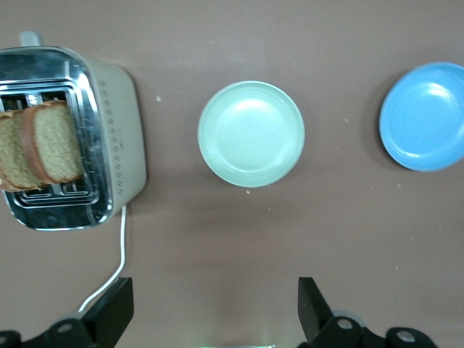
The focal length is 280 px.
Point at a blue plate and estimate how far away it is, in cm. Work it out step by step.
Position in the image: (423, 108)
Edges: (421, 66), (421, 170)
Apparent span = 170 − 66 = 104 px
Real span ≈ 19.6 cm
Depth = focal length × real span / apparent span = 280 × 19.6 / 104 = 52.8 cm
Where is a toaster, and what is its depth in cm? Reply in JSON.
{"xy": [38, 74], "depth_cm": 35.1}
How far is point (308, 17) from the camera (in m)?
0.50
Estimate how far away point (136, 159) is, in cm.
49.9
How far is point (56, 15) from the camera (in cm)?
50.1
